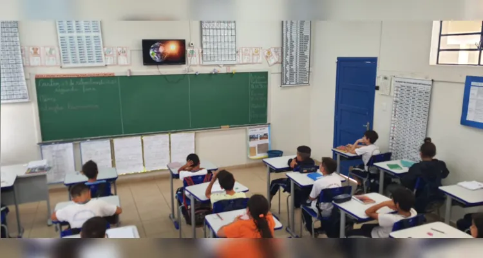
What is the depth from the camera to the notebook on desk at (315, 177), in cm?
426.6
